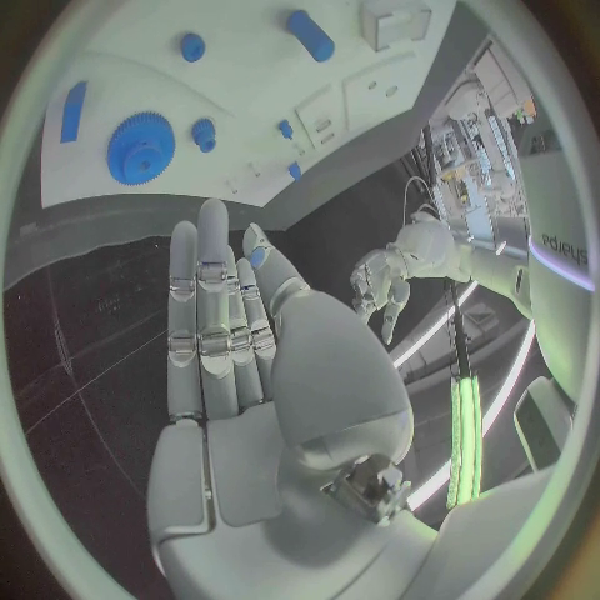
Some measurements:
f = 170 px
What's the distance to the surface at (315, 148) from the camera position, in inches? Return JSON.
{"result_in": 9.7}
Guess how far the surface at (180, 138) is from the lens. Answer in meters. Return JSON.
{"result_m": 0.109}
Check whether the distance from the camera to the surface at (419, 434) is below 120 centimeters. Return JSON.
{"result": false}
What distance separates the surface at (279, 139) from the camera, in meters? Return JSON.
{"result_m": 0.197}
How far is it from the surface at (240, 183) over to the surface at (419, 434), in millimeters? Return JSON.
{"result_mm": 3214}
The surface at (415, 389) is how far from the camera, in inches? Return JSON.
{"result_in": 90.9}
